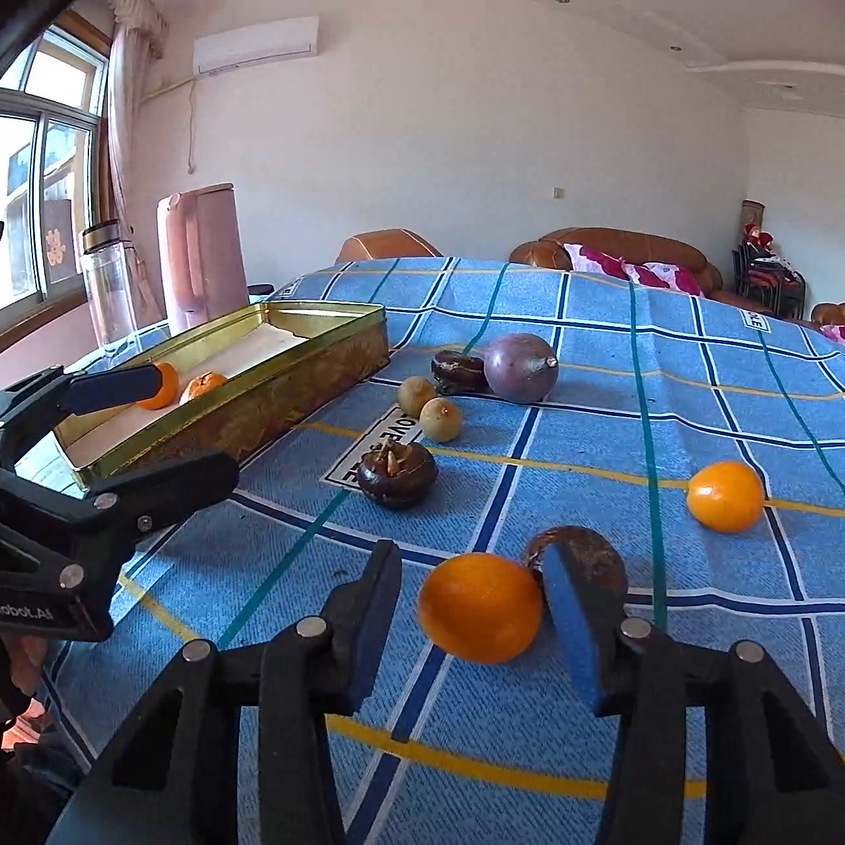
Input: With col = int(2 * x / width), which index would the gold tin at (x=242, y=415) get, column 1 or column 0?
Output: Column 0
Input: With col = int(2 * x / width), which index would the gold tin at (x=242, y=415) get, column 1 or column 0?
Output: Column 0
